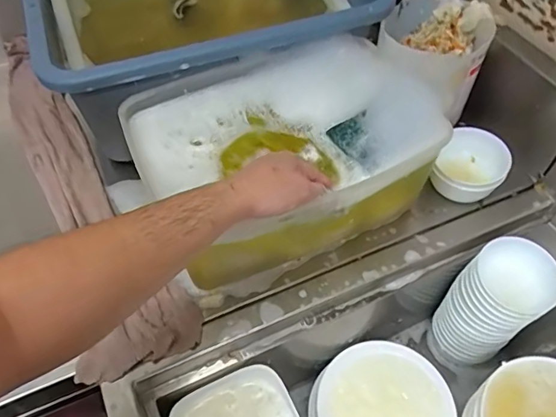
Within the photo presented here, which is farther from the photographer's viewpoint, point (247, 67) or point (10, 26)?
point (10, 26)

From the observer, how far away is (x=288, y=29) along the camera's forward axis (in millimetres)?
633

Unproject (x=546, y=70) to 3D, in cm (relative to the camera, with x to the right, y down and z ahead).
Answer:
(39.3, -20.2, 69.4)

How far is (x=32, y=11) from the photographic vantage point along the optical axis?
0.666m

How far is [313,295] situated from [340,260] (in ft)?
0.211

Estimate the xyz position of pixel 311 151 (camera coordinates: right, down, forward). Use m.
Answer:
(0.041, -0.071, 0.592)

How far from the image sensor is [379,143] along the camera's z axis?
0.575 m

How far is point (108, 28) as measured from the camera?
2.645 ft

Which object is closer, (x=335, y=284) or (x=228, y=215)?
(x=228, y=215)

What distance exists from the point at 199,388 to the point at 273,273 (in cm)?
17.0

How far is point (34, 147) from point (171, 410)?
1.564ft

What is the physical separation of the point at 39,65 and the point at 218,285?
35.2 centimetres

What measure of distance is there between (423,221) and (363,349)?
213 mm

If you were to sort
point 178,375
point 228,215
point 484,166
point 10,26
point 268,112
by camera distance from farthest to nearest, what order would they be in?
1. point 10,26
2. point 484,166
3. point 268,112
4. point 178,375
5. point 228,215

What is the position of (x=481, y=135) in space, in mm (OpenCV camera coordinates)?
(301, -108, 701)

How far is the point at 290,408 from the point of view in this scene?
58.8cm

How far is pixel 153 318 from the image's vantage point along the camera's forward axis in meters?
0.582

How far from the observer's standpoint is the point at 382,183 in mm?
554

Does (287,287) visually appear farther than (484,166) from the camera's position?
No

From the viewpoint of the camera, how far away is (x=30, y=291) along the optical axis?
1.087 ft

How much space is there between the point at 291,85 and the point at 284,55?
47mm

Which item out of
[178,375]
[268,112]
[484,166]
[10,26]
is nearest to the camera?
[178,375]

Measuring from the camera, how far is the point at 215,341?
22.81 inches
